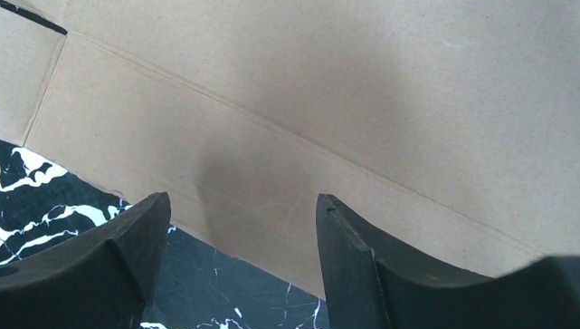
Along the camera's viewing axis, the spot at pixel (481,119) is one hundred fifty-eight millimetres out.
Measured from the camera, the farther of the spot at pixel (525,310) and the spot at pixel (180,198) is the spot at pixel (180,198).
From where the picture was taken, the spot at pixel (95,129) is about one hundred eighty-five millimetres away.
Looking through the camera, the spot at pixel (388,140) is about one hundred sixty-five millimetres away.
Along the optical axis, the spot at pixel (204,195) is offset behind the spot at pixel (406,33) by thirty-four millimetres.
